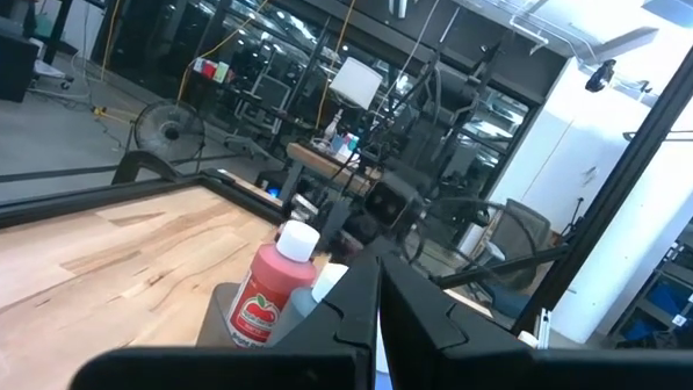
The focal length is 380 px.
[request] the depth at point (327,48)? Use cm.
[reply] 373 centimeters
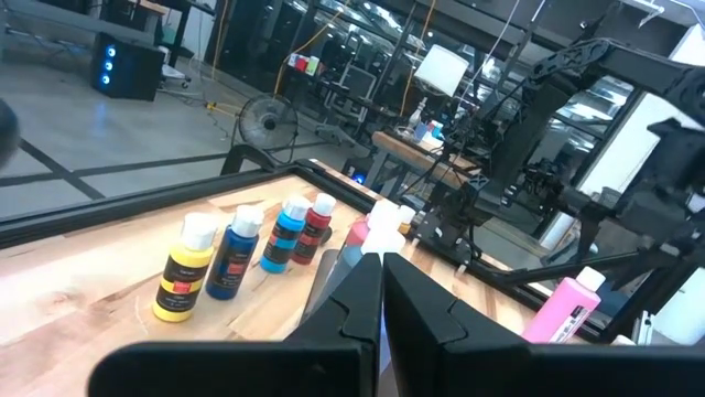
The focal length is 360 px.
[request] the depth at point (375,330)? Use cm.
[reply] 6 centimeters
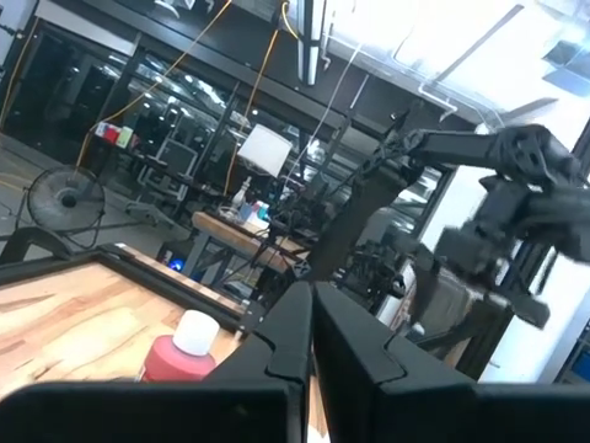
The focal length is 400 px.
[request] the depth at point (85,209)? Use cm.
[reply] 298 centimeters
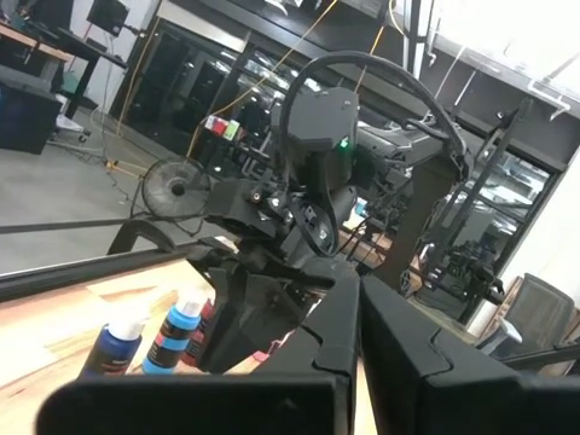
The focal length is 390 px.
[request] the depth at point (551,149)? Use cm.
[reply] 335 centimeters
